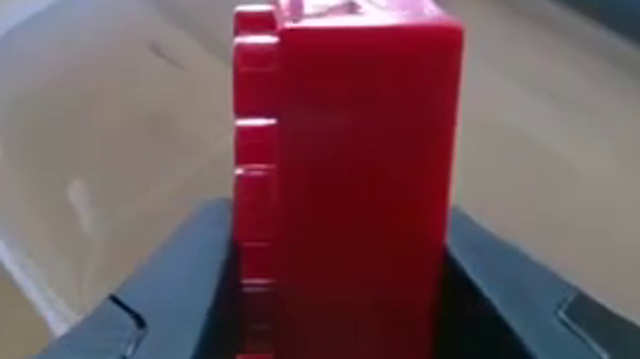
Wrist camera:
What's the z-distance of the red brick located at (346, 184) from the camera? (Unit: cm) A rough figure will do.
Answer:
approx. 8 cm
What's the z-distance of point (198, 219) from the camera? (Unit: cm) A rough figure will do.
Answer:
approx. 10 cm
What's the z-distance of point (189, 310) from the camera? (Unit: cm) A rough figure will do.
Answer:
approx. 7 cm
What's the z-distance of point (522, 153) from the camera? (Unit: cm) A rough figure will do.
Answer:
approx. 23 cm
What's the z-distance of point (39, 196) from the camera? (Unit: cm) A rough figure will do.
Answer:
approx. 23 cm
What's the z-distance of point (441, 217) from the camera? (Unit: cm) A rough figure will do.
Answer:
approx. 9 cm
